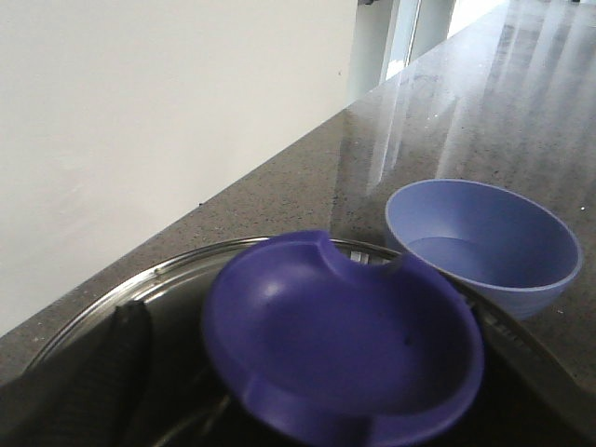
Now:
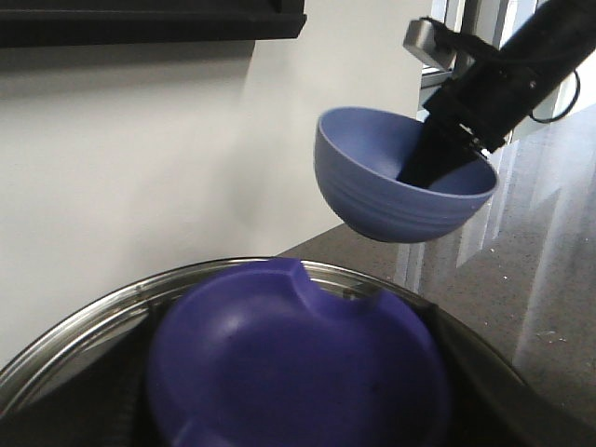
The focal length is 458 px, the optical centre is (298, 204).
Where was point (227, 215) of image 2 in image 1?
[132, 152]
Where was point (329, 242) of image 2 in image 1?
[271, 177]
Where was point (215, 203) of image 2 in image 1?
[111, 134]
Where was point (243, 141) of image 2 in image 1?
[146, 30]
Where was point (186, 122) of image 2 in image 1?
out of view
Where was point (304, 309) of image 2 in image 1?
moved
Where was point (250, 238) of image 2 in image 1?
[168, 183]
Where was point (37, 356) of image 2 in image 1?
moved
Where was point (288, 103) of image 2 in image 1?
out of view
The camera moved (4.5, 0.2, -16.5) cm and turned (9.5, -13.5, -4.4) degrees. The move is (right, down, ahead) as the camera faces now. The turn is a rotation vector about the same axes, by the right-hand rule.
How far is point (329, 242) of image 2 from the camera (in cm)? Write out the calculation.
In image 1: (271, 177)
Lens distortion: small
Corrected for the turn = (271, 177) rotated by (-9.5, 13.5, 4.4) degrees = (379, 256)
Parallax in x = 379 − 329 = 50 px
Pixels from centre = 379 − 298 = 81 px
Depth = (focal length × move right − pixels from centre × move ahead) ÷ parallax = (458 × 4.5 − 81 × (-16.5)) ÷ 50 = (2061 − (-1336.5)) ÷ 50 = 3397.5 ÷ 50 = 68.0 cm
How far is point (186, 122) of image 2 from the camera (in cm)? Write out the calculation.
In image 1: out of view, so can't triangulate
Estimated depth ≈ 47.3 cm
